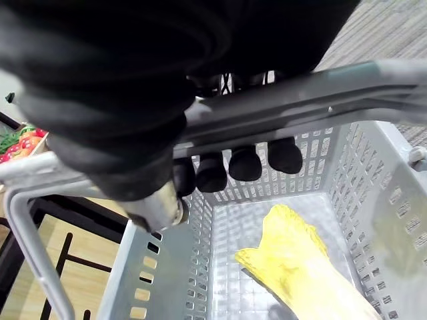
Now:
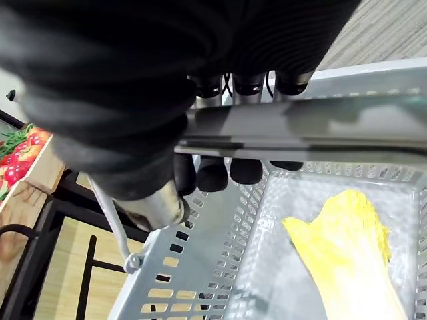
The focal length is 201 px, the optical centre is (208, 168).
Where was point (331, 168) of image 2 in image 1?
[273, 185]
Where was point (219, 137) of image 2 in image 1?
moved
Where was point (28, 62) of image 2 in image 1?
on the gripper
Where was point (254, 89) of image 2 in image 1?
on the gripper
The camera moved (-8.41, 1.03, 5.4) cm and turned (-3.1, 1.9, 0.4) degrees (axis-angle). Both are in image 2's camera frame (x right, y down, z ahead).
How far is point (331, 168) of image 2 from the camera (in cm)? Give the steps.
Same point in image 1: (273, 185)
Lens distortion: small
With the camera's turn undone = (273, 185) rotated by (3.1, -1.9, -0.4) degrees = (266, 174)
Parallax in x = 266 - 331 = -65 px
Pixels from centre = 266 - 208 = 58 px
Depth = (focal length × move right - pixels from centre × move ahead) / parallax = (201 × (-8.41) - 58 × 5.4) / (-65) = (-1690.41 - 313.2) / (-65) = -2003.61 / (-65) = 30.8 cm
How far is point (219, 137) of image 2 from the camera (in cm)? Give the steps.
Same point in image 1: it moved, so can't triangulate
Depth ≈ 8.2 cm
